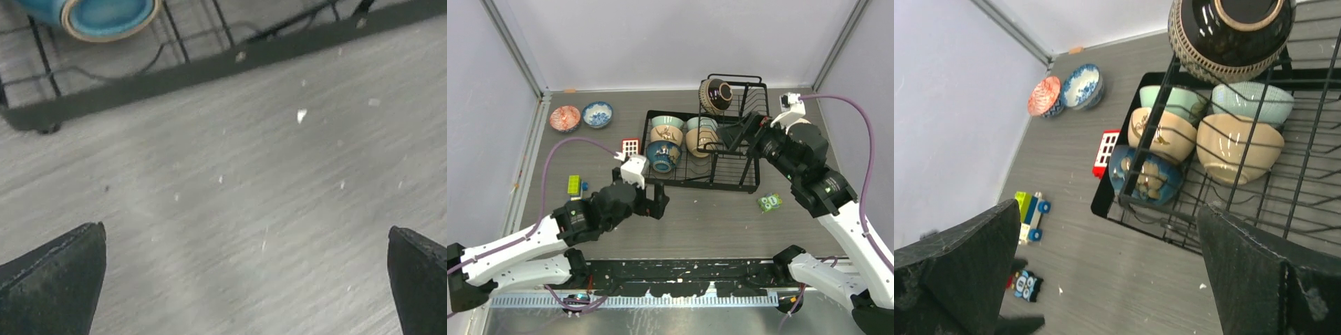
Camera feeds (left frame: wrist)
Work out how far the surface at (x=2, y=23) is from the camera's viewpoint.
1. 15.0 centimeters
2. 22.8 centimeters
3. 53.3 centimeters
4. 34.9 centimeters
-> 4
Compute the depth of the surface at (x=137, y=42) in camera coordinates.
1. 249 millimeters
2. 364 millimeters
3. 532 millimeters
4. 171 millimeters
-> 2
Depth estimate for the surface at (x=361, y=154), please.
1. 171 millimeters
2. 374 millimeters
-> 2
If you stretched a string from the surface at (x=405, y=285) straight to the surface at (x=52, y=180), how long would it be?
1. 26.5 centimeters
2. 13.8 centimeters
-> 1
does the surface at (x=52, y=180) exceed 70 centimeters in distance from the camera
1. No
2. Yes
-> 1
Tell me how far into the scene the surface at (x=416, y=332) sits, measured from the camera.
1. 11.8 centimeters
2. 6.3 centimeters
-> 1
